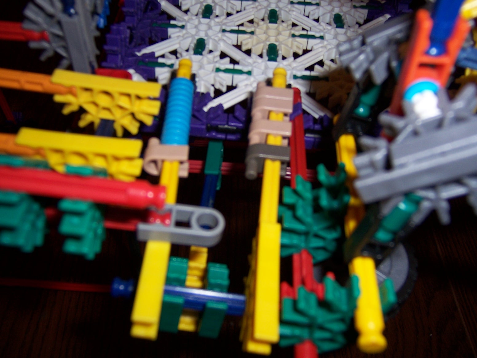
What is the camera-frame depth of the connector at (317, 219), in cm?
13.8
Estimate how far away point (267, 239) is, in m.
0.155
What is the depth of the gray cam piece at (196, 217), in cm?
13.1
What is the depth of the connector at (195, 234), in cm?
13.1
